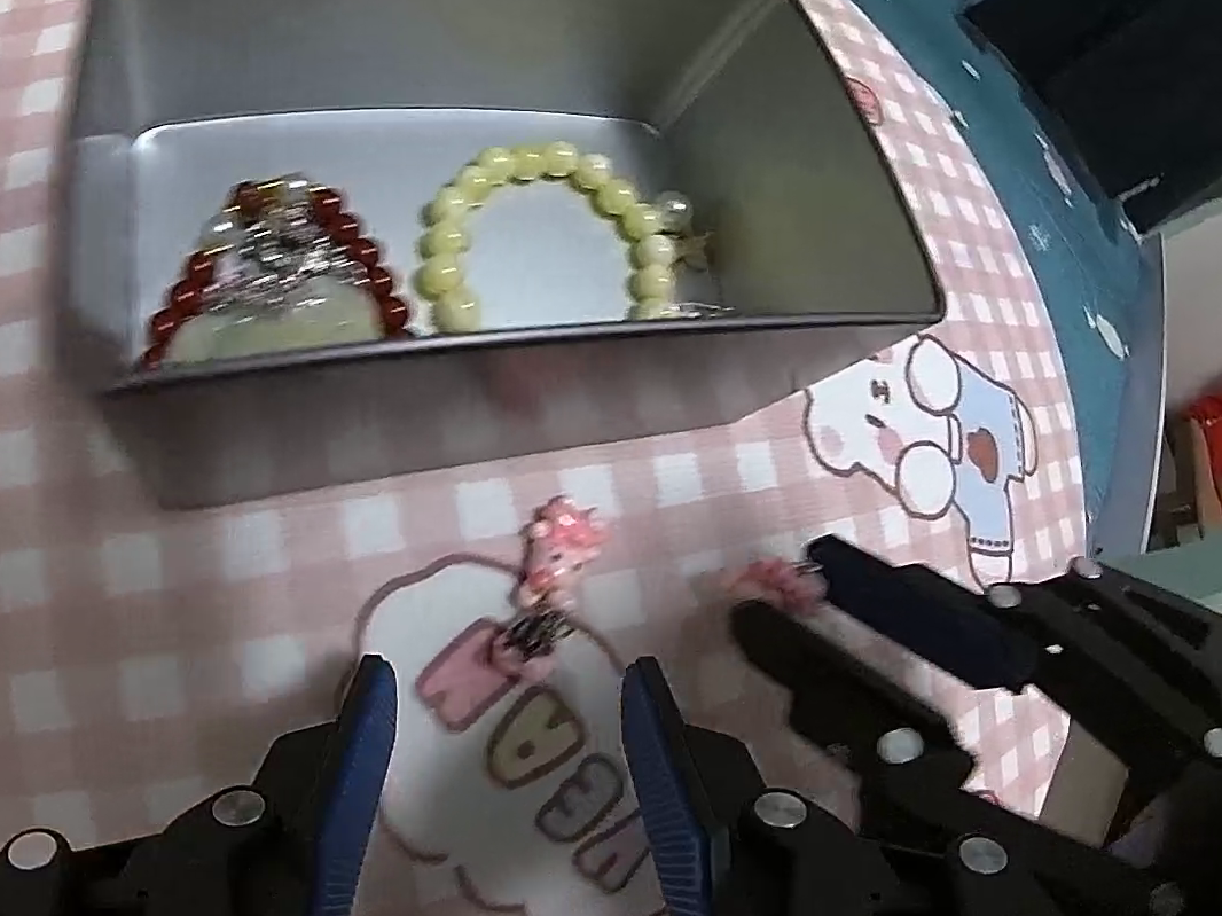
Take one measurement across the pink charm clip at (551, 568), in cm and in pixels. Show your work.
Physical span ≈ 3.8 cm
Opposite edges: (512, 674), (575, 506)
Span in pixels = √((575 − 512)² + (674 − 506)²) = 179 px
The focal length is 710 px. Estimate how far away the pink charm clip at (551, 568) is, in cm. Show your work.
Distance from the camera = focal length × physical span ÷ span in pixels = 710 × 3.8 ÷ 179 = 15.1 cm
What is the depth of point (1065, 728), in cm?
20.5
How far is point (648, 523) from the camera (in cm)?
15.8
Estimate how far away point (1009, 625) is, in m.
0.120
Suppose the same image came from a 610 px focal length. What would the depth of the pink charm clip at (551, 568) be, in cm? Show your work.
Distance from the camera = focal length × physical span ÷ span in pixels = 610 × 3.8 ÷ 179 = 12.9 cm
